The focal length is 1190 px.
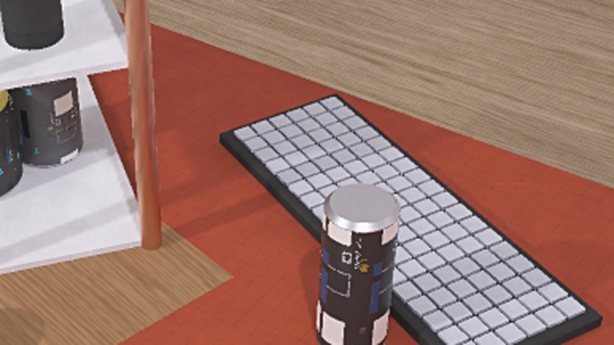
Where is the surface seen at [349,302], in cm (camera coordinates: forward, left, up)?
(86.1, -3.0, -9.4)

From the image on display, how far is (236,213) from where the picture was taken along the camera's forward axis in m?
1.037

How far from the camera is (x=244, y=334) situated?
0.919 m

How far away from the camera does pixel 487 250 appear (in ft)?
3.225

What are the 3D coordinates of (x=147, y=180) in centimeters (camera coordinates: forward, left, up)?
(94.8, 12.7, -0.6)

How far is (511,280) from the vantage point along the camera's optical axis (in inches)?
37.60

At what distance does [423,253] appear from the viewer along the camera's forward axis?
0.980 m

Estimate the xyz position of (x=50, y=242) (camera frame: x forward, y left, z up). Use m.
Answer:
(0.988, 0.216, -0.059)

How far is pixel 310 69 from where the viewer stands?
2927 millimetres

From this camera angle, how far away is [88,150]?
1094 mm

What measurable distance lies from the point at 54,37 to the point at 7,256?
0.644 ft

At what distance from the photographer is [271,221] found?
1.029 meters

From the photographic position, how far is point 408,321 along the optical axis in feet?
3.018
